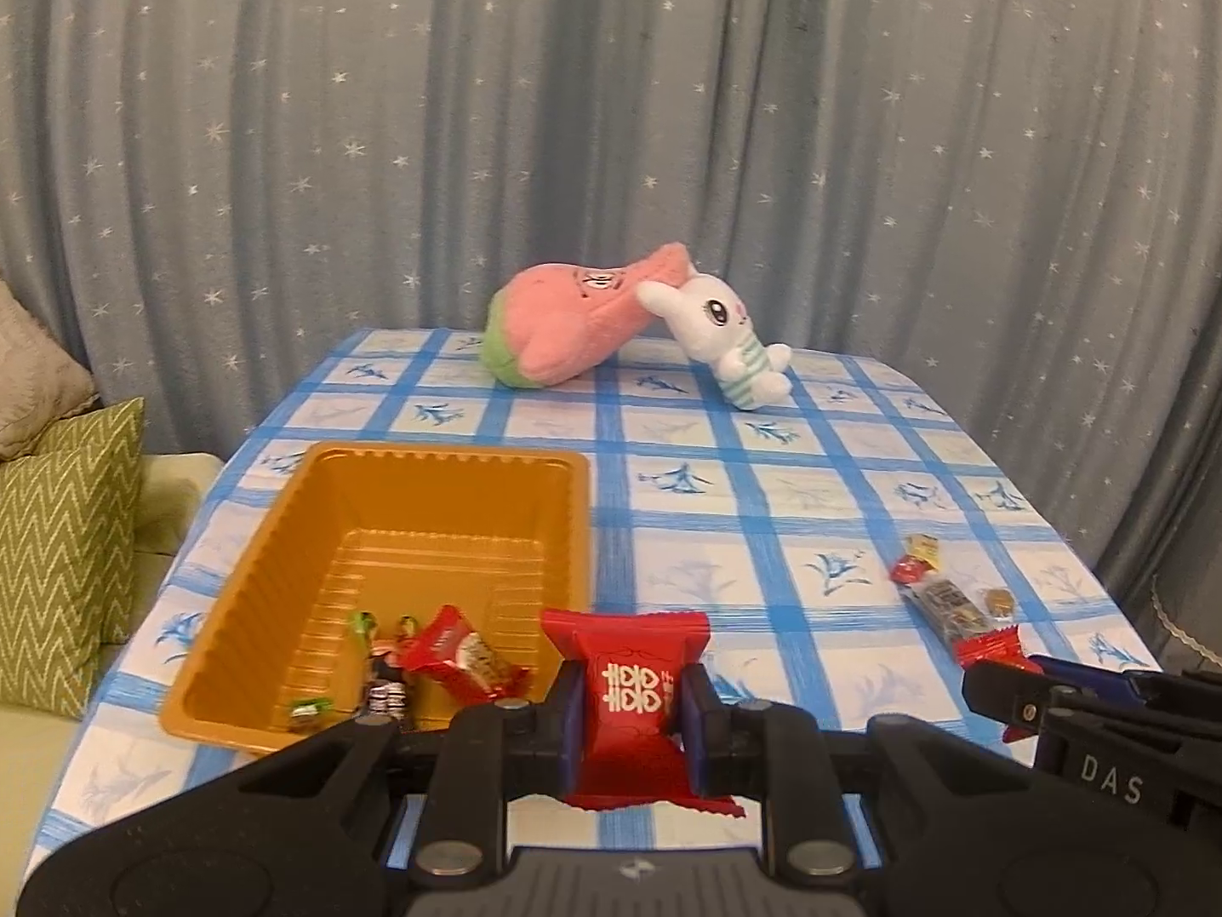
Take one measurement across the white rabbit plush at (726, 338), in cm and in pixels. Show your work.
True size ≈ 16.1 cm
Edges: (679, 288), (783, 399)
Size in pixels = √((783 − 679)² + (399 − 288)²) = 152 px
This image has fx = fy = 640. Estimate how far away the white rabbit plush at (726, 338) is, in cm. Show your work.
Depth = focal length × true size / size in pixels = 640 × 16.1 / 152 = 67.8 cm
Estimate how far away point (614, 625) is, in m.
0.159
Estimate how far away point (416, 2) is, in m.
0.592
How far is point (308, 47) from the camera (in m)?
0.607
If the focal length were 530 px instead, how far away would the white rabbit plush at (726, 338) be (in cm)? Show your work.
Depth = focal length × true size / size in pixels = 530 × 16.1 / 152 = 56.1 cm
